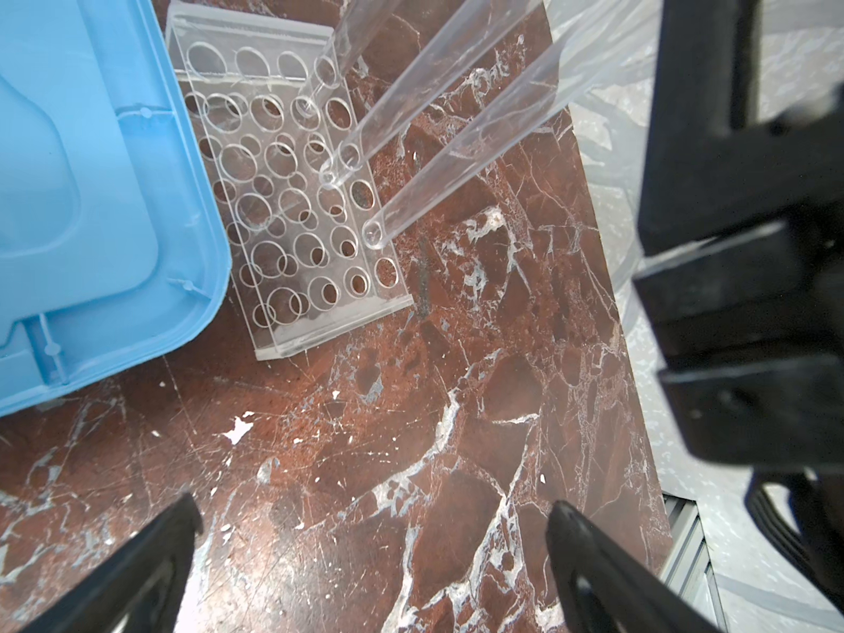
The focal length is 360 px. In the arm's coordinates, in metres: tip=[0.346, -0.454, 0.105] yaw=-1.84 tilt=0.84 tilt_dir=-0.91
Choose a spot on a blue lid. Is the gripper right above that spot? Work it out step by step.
Blue lid: pixel (47, 249)
Where the gripper would land: (257, 465)
Error right in the image ≈ -0.083 m
Error up in the image ≈ 0.081 m
Image right, in the arm's axes = (cos(yaw), sin(yaw)) = (cos(-1.84), sin(-1.84)) = (-0.266, -0.964)
Image up, in the arm's axes = (-sin(yaw), cos(yaw)) = (0.964, -0.266)
Move = error right · image right + error up · image up = -0.083 · (-0.266, -0.964) + 0.081 · (0.964, -0.266) = (0.100, 0.058) m
Target = tip + move = (0.346, -0.454) + (0.100, 0.058) = (0.446, -0.396) m
Length of the move = √(0.100² + 0.058²) = 0.116 m
Lined up (within 0.02 m)? 0.116 ≥ 0.02, so no
